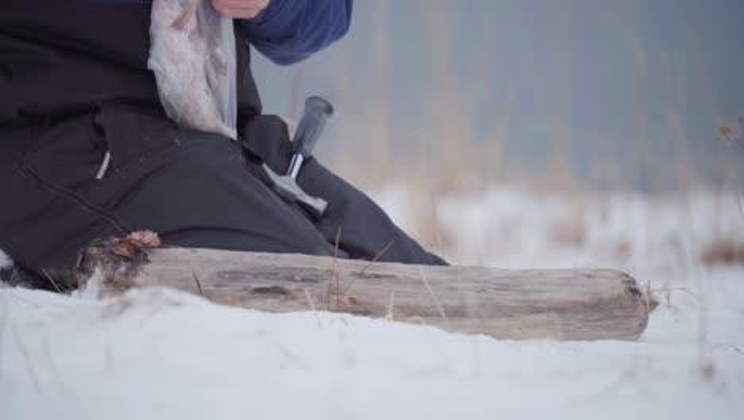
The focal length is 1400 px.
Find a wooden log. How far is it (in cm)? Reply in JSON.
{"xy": [391, 290], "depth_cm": 243.4}
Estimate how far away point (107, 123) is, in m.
2.675
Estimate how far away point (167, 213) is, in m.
2.558
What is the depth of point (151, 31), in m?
2.736
